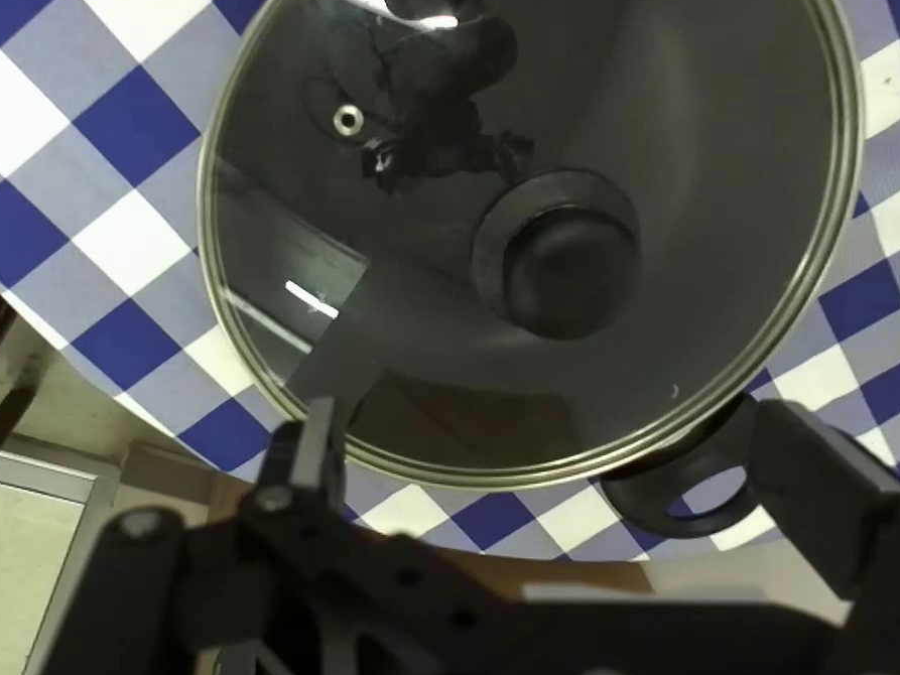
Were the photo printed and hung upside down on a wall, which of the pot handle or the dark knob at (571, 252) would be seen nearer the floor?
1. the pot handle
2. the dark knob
2.
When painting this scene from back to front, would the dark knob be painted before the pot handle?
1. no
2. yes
1.
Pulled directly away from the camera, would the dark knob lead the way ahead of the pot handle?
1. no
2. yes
1.
